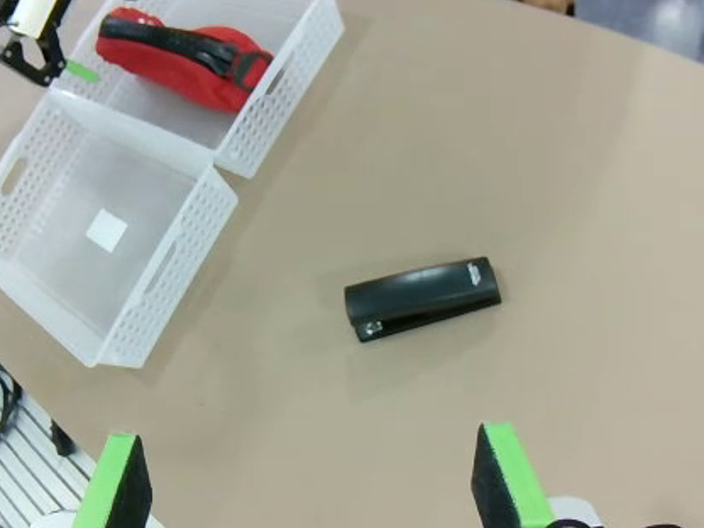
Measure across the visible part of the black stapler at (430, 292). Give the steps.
Physical span ≈ 11.2 cm
Endpoints: (350, 316), (493, 275)
Span in the image = √((493 - 350)² + (316 - 275)²) = 149 px
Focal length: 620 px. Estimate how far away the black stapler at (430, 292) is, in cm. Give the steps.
Distance = focal length × physical span / span in the image = 620 × 11.2 / 149 = 46.6 cm
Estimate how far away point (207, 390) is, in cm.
54.1
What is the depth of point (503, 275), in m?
0.471
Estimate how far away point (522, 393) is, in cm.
43.7
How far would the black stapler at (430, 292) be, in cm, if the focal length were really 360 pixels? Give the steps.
Distance = focal length × physical span / span in the image = 360 × 11.2 / 149 = 27.1 cm
